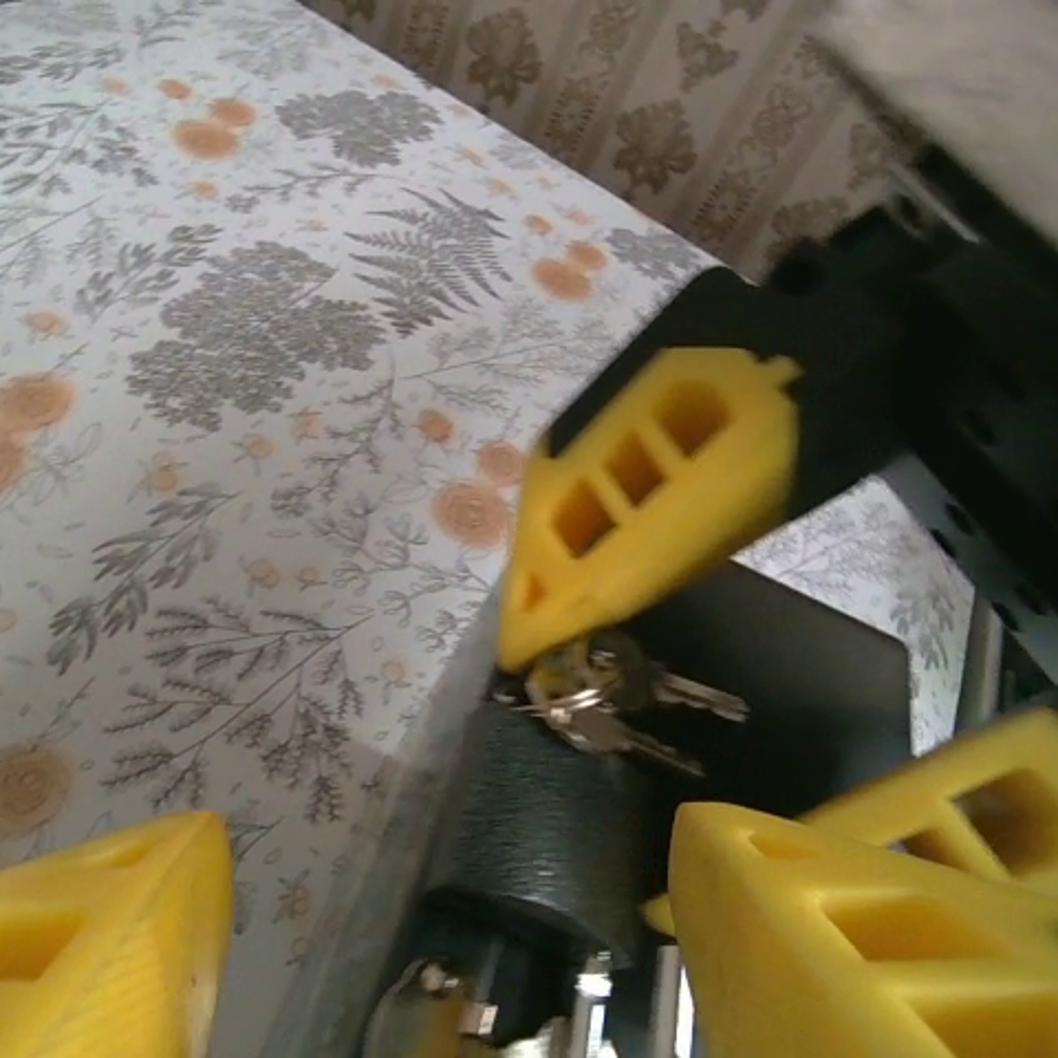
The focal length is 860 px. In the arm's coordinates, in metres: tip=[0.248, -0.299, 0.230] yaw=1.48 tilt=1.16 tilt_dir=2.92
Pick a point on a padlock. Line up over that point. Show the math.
Padlock: pixel (549, 818)
Where the gripper would land: (388, 920)
Offset right in the image ~ 0.021 m
Offset up in the image ~ 0.012 m
Image right, in the arm's axes = (cos(yaw), sin(yaw)) = (cos(1.48), sin(1.48)) = (0.091, 0.996)
Image up, in the arm's axes = (-sin(yaw), cos(yaw)) = (-0.996, 0.091)
Move = offset right * image right + offset up * image up = 0.021 * (0.091, 0.996) + 0.012 * (-0.996, 0.091) = (-0.010, 0.022) m
Target = tip + move = (0.248, -0.299) + (-0.010, 0.022) = (0.238, -0.277) m
Length of the move = sqrt((-0.010)**2 + 0.022**2) = 0.024 m
Lined up before moving (within 0.02 m)? 0.024 >= 0.02, so no
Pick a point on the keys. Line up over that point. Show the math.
Keys: pixel (605, 695)
Where the gripper would land: (388, 920)
Offset right in the image ~ 0.033 m
Offset up in the image ~ 0.035 m
Image right, in the arm's axes = (cos(yaw), sin(yaw)) = (cos(1.48), sin(1.48)) = (0.091, 0.996)
Image up, in the arm's axes = (-sin(yaw), cos(yaw)) = (-0.996, 0.091)
Move = offset right * image right + offset up * image up = 0.033 * (0.091, 0.996) + 0.035 * (-0.996, 0.091) = (-0.032, 0.036) m
Target = tip + move = (0.248, -0.299) + (-0.032, 0.036) = (0.216, -0.263) m
Length of the move = sqrt((-0.032)**2 + 0.036**2) = 0.048 m
Lined up before moving (within 0.02 m)? 0.048 >= 0.02, so no
